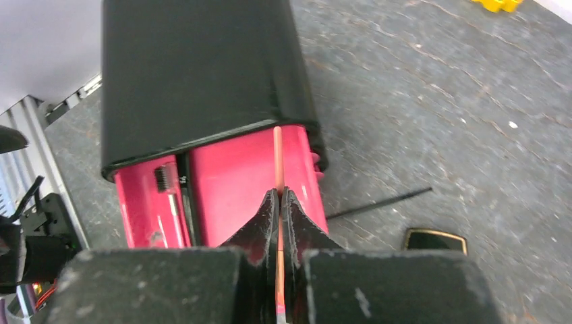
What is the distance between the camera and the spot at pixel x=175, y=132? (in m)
0.229 m
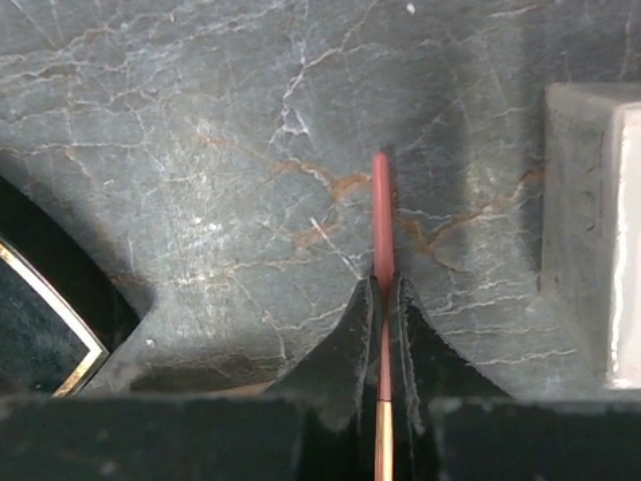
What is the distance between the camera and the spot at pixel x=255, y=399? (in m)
0.036 m
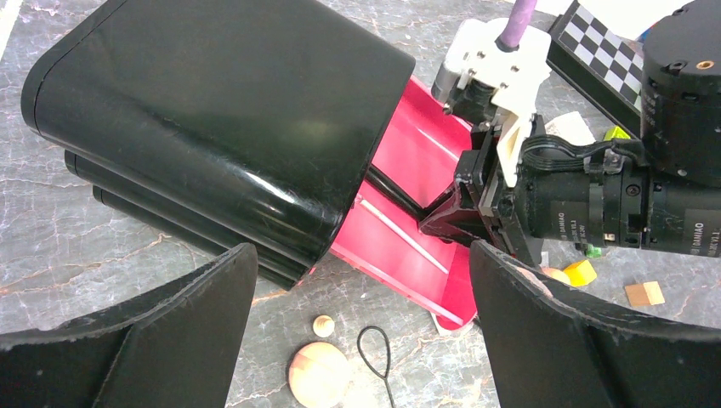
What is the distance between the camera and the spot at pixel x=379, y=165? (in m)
0.314 m
